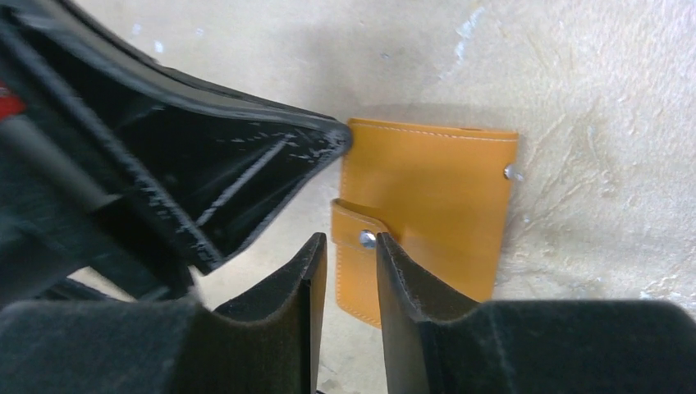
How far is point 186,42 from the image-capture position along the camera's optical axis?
0.692 ft

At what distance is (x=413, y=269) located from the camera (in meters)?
0.101

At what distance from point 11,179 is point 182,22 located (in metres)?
0.163

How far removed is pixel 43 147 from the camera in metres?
0.084

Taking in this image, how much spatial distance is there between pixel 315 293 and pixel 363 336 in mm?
133

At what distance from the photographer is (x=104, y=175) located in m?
0.094

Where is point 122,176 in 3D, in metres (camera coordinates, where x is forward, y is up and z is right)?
(0.099, 0.007, -0.065)

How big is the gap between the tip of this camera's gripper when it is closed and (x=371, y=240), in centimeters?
2.5

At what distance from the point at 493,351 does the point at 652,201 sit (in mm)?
141

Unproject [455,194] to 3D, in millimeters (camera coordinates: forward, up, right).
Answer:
(153, 4, 43)

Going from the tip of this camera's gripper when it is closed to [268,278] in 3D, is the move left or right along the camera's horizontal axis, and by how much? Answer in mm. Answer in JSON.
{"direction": "left", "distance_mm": 21}

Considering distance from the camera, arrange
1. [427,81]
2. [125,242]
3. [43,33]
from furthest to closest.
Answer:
1. [427,81]
2. [125,242]
3. [43,33]

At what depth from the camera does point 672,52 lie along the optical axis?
4.66 inches

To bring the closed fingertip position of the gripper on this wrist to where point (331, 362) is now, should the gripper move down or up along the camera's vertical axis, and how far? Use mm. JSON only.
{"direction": "down", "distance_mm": 93}

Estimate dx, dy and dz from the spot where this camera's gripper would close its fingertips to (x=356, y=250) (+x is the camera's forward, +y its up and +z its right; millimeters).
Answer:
(33, -9, 3)

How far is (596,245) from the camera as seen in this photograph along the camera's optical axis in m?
0.147

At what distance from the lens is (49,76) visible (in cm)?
8.1

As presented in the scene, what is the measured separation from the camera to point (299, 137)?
0.473 feet

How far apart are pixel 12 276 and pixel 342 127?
4.77 inches

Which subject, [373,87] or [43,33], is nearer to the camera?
[43,33]

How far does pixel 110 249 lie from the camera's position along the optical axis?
100 millimetres

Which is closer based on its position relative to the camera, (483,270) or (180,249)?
(180,249)

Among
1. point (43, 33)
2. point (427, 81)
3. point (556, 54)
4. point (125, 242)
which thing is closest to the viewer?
point (43, 33)

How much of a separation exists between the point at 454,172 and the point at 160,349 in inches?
5.32

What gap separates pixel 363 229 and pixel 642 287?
0.392 ft

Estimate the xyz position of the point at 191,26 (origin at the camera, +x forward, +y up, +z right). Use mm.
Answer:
(205, 103, -95)

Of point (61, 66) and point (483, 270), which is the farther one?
point (483, 270)
